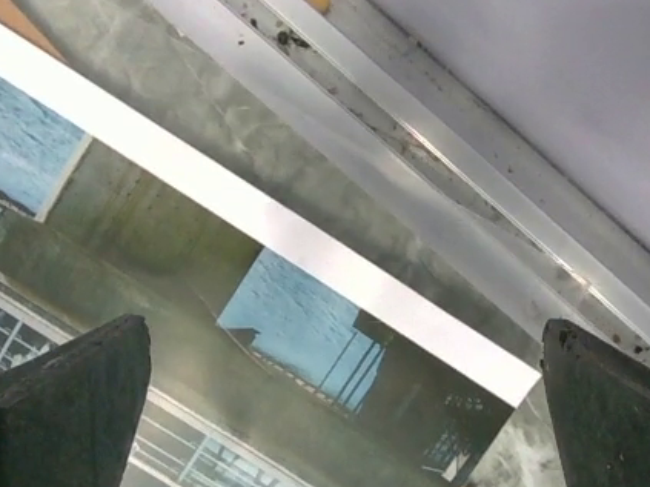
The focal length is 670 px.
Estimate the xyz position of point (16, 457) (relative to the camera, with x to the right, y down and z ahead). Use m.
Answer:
(-0.044, 0.030, 0.097)

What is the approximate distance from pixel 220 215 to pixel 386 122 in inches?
2.56

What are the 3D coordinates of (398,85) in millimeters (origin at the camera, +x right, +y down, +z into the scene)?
(26, -54, 228)

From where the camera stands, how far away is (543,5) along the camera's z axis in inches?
9.07

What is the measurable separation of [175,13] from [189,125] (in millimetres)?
36

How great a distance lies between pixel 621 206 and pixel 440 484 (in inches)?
4.91

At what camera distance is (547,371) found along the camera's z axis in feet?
0.466

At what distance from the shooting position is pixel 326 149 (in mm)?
219

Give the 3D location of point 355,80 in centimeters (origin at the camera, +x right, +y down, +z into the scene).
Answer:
(1.1, -5.6, 23.0)

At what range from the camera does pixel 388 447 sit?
225mm

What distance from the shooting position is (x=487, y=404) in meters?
0.222

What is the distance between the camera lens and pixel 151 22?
21.7cm

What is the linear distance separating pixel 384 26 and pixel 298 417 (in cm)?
14.1

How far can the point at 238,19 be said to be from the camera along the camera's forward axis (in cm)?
22.5

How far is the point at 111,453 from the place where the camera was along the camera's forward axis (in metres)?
0.130

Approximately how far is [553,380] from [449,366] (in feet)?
0.284

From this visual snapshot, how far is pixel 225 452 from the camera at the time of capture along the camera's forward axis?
22.7cm

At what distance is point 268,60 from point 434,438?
0.139 m
